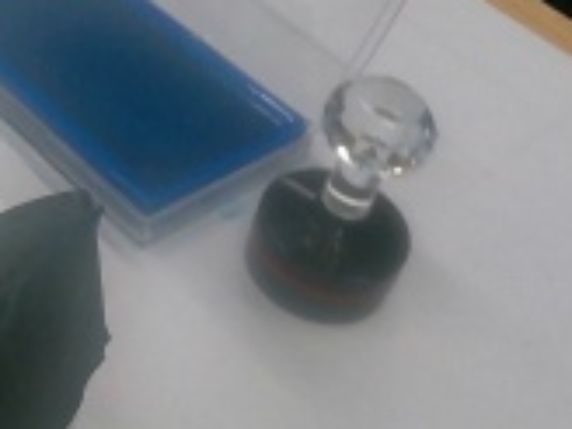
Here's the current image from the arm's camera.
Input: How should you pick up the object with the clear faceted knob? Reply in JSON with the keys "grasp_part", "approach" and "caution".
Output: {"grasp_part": "the clear knob or its narrow neck", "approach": "come in from above and close evenly around it", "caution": "the knob looks smooth and may be slippery, so grip firmly and lift straight up"}
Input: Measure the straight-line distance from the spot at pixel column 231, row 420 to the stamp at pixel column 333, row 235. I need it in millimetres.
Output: 64 mm
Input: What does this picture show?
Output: A dark round stamp-like object with a clear faceted handle stands on a white surface beside an open case with a blue pad.
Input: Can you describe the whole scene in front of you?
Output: On a white surface, a dark round object with a clear faceted knob stands next to a transparent case holding a blue rectangular pad. A dark, grey-green shape with an uneven edge comes in from the left, probably part of your gripper. The image is somewhat blurry, and a strip of tan surface shows in the upper right corner.
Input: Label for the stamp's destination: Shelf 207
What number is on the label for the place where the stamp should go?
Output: The stamp should go to shelf 207.
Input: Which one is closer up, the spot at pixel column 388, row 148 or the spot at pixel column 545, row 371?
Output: the spot at pixel column 388, row 148
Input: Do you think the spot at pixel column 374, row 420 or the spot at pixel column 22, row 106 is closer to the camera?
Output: the spot at pixel column 374, row 420
